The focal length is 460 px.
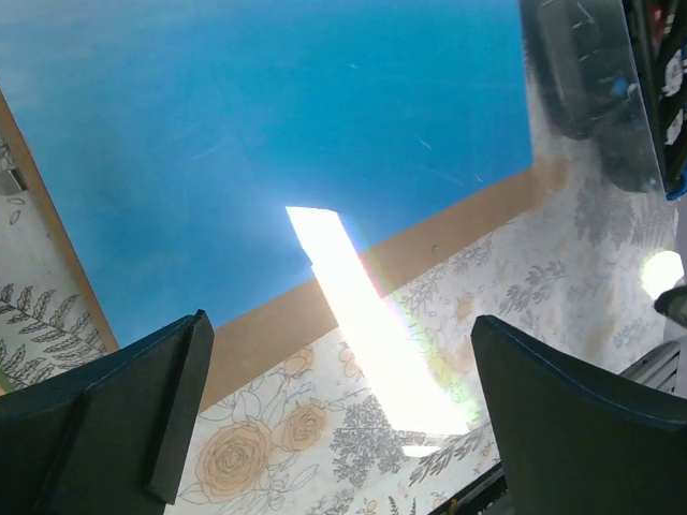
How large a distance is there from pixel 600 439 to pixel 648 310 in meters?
0.614

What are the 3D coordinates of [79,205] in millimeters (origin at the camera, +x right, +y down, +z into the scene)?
(-94, -19, 164)

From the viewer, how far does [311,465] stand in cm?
25.7

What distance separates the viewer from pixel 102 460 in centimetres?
8.3

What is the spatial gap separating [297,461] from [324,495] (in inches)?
1.34

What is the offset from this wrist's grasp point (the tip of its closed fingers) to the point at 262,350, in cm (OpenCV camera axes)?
(-3.8, 2.4, 7.3)

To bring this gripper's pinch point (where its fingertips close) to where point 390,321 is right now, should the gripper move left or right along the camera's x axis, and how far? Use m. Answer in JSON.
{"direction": "right", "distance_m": 0.029}

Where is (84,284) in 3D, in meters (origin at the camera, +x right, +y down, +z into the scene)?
(-0.097, 0.010, 0.172)

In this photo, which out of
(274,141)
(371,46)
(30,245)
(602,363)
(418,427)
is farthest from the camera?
(602,363)

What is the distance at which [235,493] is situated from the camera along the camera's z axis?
0.748ft

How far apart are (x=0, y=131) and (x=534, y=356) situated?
173 millimetres

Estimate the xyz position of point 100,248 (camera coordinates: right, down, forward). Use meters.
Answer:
(-0.090, -0.003, 0.170)

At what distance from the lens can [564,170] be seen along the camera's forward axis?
15.28 inches

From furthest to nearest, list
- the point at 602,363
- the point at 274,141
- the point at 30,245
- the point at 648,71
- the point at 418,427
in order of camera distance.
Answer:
the point at 602,363
the point at 648,71
the point at 418,427
the point at 274,141
the point at 30,245

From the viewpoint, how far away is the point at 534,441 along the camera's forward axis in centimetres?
10.0

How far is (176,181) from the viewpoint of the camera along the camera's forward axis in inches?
7.27

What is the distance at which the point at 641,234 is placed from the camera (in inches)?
20.60

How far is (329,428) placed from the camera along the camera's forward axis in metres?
0.261

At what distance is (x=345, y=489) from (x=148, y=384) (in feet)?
0.696

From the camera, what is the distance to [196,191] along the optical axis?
0.625 feet

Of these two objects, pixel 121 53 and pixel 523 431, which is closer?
pixel 523 431

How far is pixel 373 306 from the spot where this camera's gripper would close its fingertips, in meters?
0.120

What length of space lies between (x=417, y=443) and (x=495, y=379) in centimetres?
21.0

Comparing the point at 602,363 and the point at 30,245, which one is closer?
the point at 30,245

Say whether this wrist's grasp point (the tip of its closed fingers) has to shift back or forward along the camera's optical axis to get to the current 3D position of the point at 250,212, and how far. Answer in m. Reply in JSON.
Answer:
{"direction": "forward", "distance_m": 0.058}

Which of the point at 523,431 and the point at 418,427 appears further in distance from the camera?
the point at 418,427

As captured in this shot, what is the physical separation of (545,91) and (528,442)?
1.039 feet
